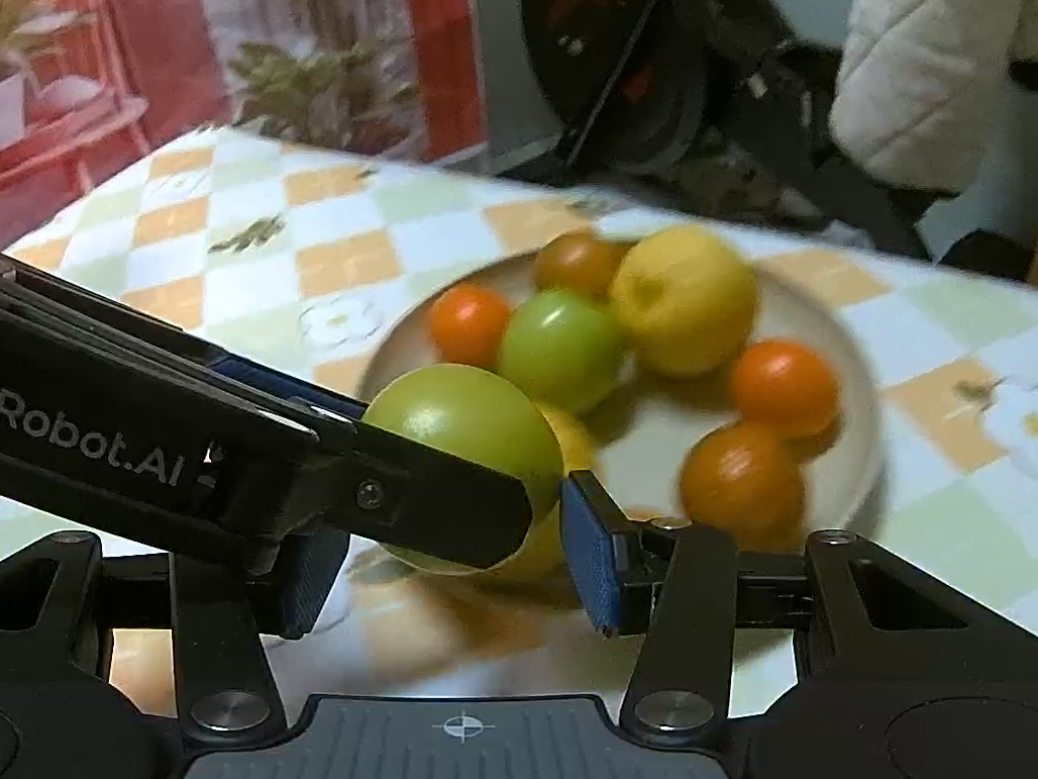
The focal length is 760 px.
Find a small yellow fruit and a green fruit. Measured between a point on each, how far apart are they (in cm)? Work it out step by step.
Small yellow fruit: at (682, 293), depth ≈ 25.9 cm
Green fruit: at (564, 343), depth ≈ 26.5 cm
Offset in the image plane ≈ 4.5 cm
Depth offset = 26.5 - 25.9 = 0.6 cm
Distance = sqrt(offset in the image plane^2 + depth offset^2) = sqrt(4.5^2 + 0.6^2) = 4.5 cm
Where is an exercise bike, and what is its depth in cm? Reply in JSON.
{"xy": [653, 37], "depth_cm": 110.2}
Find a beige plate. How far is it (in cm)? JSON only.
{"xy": [653, 420], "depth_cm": 27.9}
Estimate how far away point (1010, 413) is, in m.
0.25
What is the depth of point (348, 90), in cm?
104.8
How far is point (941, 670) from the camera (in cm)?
5.4
